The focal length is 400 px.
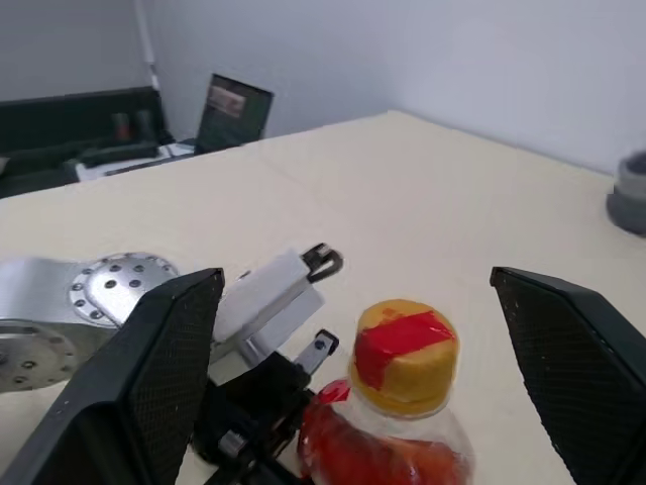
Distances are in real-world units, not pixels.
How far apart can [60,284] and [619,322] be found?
212mm

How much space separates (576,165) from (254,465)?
661 millimetres

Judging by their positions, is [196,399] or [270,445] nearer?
[196,399]

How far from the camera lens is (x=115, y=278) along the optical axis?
0.192m

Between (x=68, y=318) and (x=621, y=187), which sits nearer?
(x=68, y=318)

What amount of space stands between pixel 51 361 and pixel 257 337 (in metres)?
0.110

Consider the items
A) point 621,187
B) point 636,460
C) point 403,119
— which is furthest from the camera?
point 403,119

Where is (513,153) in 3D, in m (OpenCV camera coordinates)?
(0.332, -0.150, 0.667)

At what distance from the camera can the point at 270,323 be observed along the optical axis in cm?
15.8

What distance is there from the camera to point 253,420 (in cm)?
16.7

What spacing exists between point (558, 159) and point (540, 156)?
27 millimetres

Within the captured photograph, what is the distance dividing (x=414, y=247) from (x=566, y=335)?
36.6 centimetres

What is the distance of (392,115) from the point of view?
2.752ft

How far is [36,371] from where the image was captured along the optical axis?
190 millimetres

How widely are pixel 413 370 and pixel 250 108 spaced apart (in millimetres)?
869

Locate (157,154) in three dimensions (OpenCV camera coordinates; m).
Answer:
(-0.446, -0.246, 1.112)

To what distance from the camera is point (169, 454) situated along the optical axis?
0.068 meters

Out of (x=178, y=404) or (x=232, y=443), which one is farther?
(x=232, y=443)

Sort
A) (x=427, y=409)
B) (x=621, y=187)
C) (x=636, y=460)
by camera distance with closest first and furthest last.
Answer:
(x=636, y=460), (x=427, y=409), (x=621, y=187)

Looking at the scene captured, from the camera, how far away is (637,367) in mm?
59

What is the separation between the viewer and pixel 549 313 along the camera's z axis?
0.078 metres

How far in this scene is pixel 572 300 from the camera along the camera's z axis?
73mm

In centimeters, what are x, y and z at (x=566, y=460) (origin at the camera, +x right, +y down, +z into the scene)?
(4.7, 4.1, 7.3)
